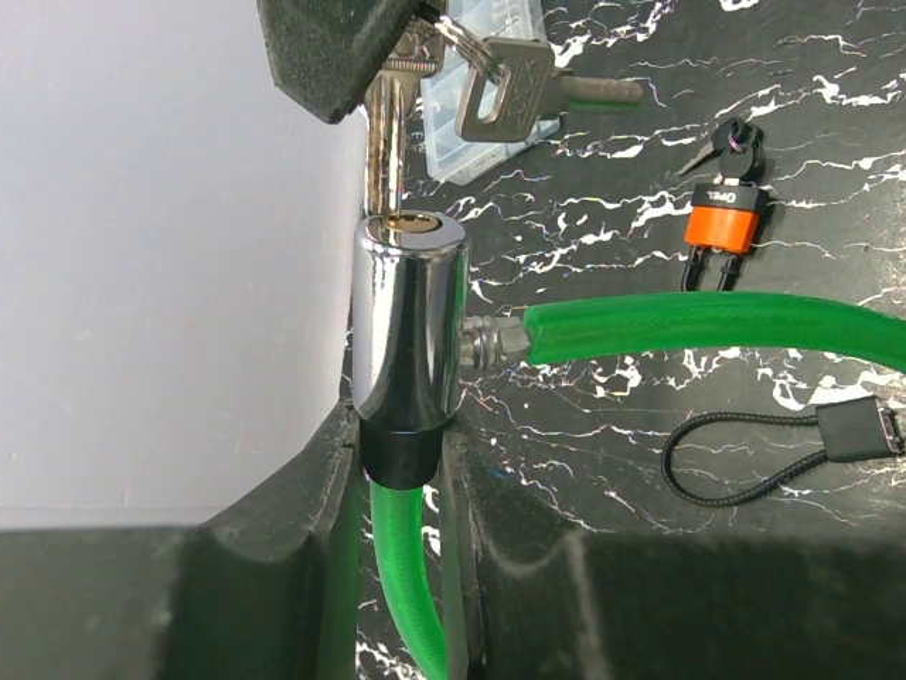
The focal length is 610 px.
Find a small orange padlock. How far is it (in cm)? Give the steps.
Position in the image: (728, 204)
Edges: (685, 232), (751, 243)
Apparent size = √((751 − 685)² + (243 − 232)²) = 67 px
Real size ≈ 4.3 cm
Distance from the camera = focal length × real size / apparent size = 610 × 4.3 / 67 = 39.1 cm
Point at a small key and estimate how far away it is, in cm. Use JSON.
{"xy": [540, 91], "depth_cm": 10.9}
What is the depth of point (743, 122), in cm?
41.7
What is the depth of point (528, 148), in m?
0.574
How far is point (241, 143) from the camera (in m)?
0.689
